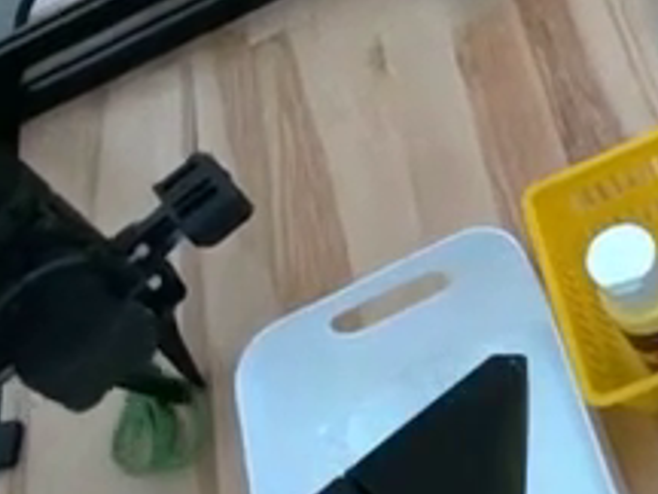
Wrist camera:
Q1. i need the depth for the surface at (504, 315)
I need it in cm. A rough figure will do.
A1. 46 cm

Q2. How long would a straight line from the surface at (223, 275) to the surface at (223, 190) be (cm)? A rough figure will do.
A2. 11 cm

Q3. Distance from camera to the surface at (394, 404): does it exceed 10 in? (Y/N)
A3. Y

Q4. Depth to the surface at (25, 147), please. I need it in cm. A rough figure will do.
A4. 75 cm

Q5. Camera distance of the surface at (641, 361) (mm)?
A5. 428 mm

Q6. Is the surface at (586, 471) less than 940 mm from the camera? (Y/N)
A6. Y

